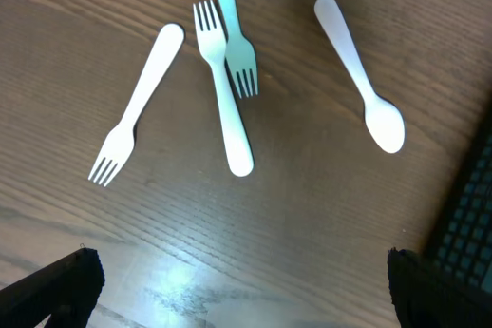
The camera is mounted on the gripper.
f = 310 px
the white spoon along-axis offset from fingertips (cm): 20.4
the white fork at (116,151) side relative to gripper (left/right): left
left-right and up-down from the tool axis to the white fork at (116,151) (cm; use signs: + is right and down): (-11.5, 4.8)
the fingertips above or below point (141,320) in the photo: above
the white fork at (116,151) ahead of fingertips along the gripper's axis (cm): 18.6
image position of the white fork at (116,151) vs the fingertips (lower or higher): higher
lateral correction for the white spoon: right
